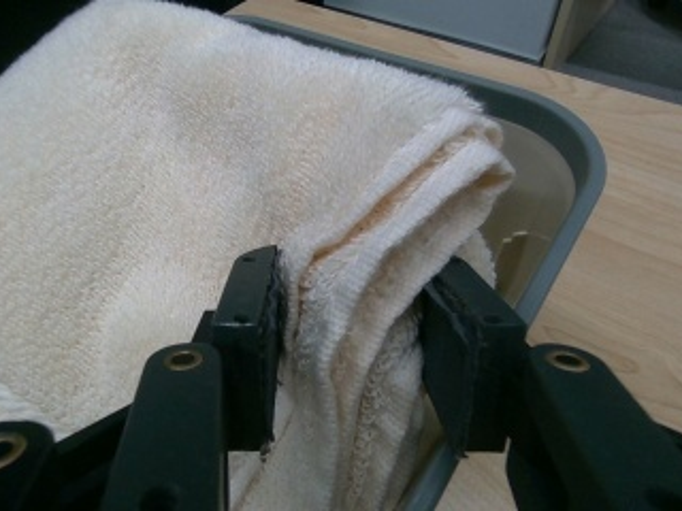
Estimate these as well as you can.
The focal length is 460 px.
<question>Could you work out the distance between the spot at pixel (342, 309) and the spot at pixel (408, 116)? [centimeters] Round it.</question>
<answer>The real-world distance between the spot at pixel (342, 309) and the spot at pixel (408, 116) is approximately 4 cm.</answer>
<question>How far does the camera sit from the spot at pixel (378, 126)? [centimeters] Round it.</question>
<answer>The distance between the lens and the spot at pixel (378, 126) is 10 cm.</answer>
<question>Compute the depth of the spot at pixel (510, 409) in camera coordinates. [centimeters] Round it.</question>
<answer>In this image, the depth of the spot at pixel (510, 409) is roughly 7 cm.</answer>
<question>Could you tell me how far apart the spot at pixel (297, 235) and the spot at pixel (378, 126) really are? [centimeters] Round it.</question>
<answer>The straight-line distance between the spot at pixel (297, 235) and the spot at pixel (378, 126) is 3 cm.</answer>
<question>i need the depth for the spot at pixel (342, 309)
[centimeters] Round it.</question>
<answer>The spot at pixel (342, 309) is at a depth of 9 cm.</answer>
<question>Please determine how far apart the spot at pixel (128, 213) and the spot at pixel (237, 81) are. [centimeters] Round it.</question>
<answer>Between the spot at pixel (128, 213) and the spot at pixel (237, 81), the distance is 5 cm.</answer>
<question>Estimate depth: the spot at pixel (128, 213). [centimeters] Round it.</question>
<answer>The distance from the camera to the spot at pixel (128, 213) comes out to 13 cm.</answer>
